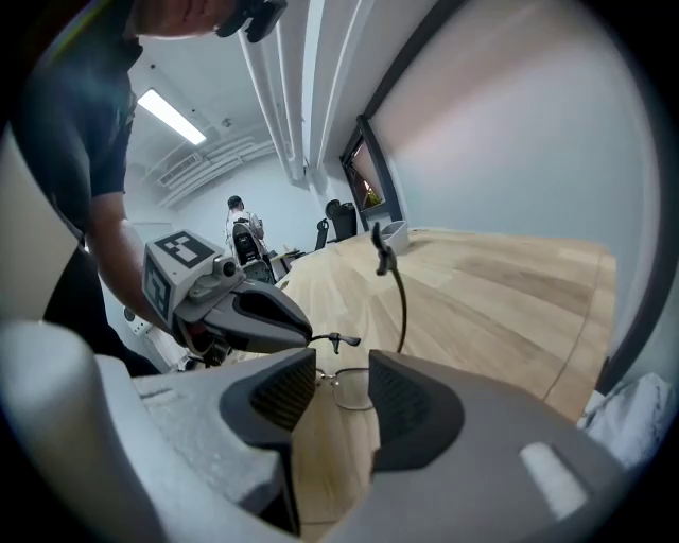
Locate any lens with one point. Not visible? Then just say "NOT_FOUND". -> (350, 388)
